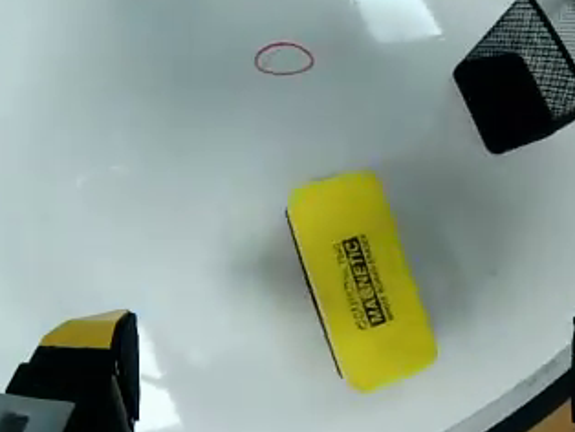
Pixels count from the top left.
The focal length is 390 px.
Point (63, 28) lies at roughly 22 cm from the camera.
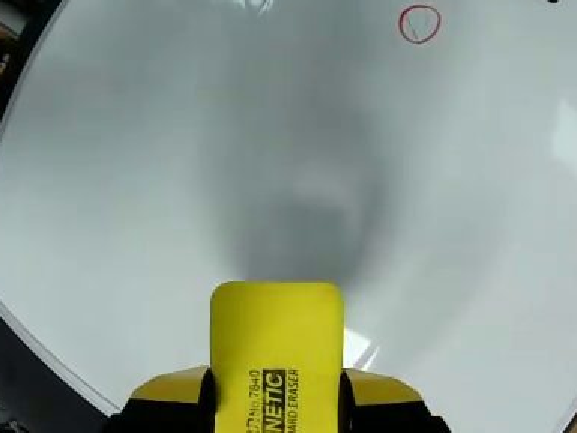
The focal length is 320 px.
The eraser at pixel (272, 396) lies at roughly 9 cm from the camera.
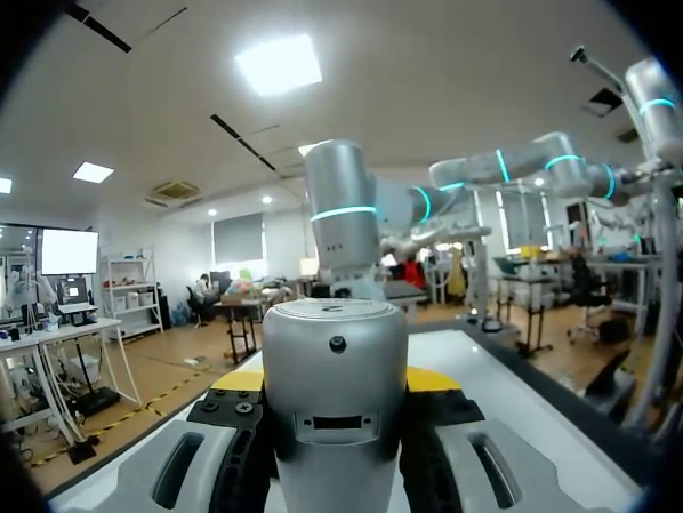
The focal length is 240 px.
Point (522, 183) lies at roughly 365 cm from the camera.
